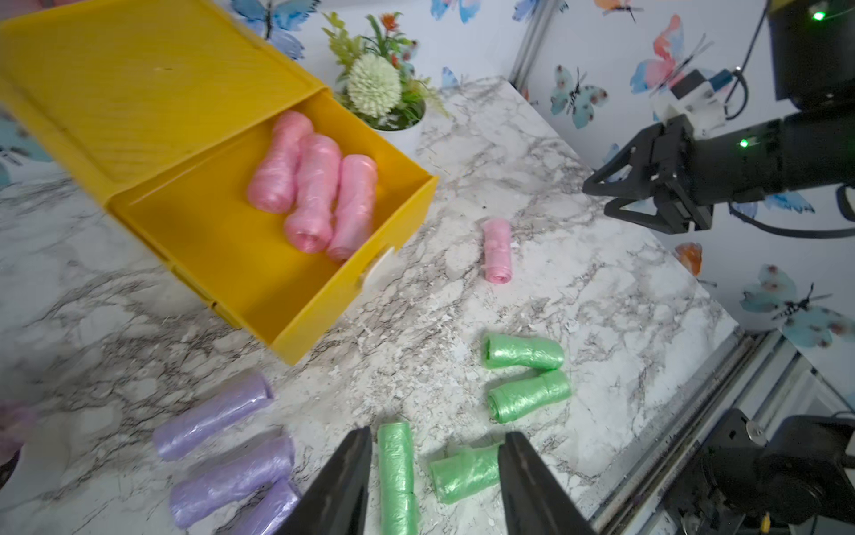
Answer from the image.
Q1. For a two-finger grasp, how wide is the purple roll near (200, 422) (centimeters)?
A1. Around 3.2 centimeters.

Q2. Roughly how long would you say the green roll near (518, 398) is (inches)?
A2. Around 4.4 inches.

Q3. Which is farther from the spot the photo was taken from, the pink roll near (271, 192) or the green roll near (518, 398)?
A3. The green roll.

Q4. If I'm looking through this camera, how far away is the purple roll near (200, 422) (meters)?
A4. Around 0.301 meters.

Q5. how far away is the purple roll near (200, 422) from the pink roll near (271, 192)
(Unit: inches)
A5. Around 9.1 inches.

